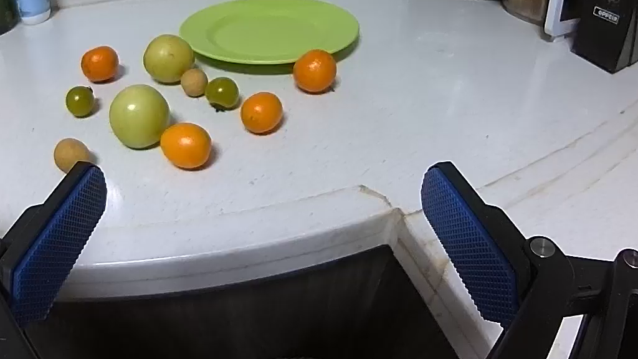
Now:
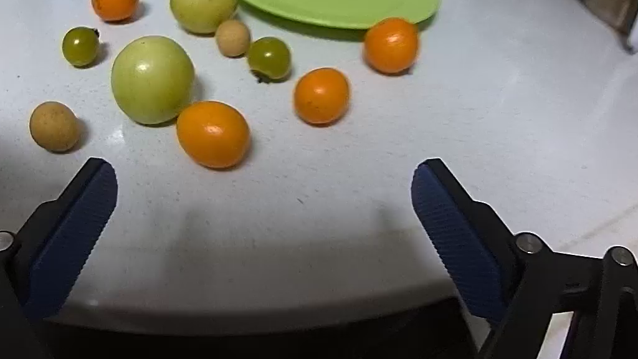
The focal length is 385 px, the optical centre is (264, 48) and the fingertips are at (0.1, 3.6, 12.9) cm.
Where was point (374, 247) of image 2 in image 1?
[306, 206]
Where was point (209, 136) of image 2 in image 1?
[183, 145]
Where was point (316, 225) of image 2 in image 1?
[264, 196]
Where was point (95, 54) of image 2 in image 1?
[92, 106]
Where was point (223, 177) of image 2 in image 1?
[196, 174]
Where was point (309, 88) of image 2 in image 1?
[250, 108]
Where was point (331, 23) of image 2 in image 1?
[268, 61]
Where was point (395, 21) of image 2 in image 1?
[315, 52]
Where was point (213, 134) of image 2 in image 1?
[185, 143]
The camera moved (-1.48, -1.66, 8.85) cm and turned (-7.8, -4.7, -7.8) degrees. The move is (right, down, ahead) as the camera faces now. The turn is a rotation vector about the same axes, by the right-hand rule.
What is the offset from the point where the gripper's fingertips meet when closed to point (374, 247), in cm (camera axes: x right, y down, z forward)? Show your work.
In image 1: (306, 206)
Lens distortion: too large to triangulate
Estimated depth: about 15.1 cm
Right of the camera: about 4.9 cm
Down from the camera: about 8.9 cm
From the fingertips = (right, down, depth) - fingertips = (4.9, 8.9, 15.1) - (0.1, 3.6, 12.9) = (4.8, 5.3, 2.2) cm
Between the fingers? no
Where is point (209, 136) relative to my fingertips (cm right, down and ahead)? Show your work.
In image 1: (183, 145)
Lens distortion: small
With the camera's turn undone = (183, 145) rotated by (7.8, 4.7, 7.8) degrees = (208, 81)
Disparity in y = 81 - 136 = -55 px
Pixels from centre = 81 - 48 = 33 px
Depth = (focal length * move down - pixels from centre * move ahead) / disparity = (385 * (-1.66) - 33 * 8.85) / (-55) = (-639.1 - 292.05) / (-55) = -931.15 / (-55) = 16.9 cm
Right of the camera = (x - centre x) * depth / focal length = (209 - 264) * 16.9 / 385 = -2.4 cm
Down from the camera = (y - centre y) * depth / focal length = (136 - 48) * 16.9 / 385 = 3.9 cm
From the fingertips = (right, down, depth) - fingertips = (-2.4, 3.9, 16.9) - (0.1, 3.6, 12.9) = (-2.5, 0.3, 4.0) cm
Between the fingers? no
